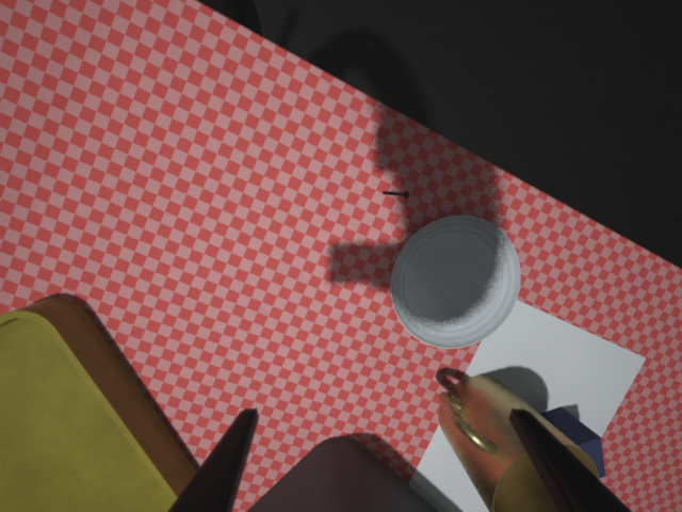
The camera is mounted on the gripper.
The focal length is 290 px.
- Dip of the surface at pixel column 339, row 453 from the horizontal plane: 90 degrees
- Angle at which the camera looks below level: 79 degrees
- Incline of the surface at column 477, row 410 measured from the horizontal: 89 degrees
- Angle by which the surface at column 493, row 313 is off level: 21 degrees
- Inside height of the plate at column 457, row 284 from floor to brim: 0.3 in
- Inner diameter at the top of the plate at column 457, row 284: 5.2 in
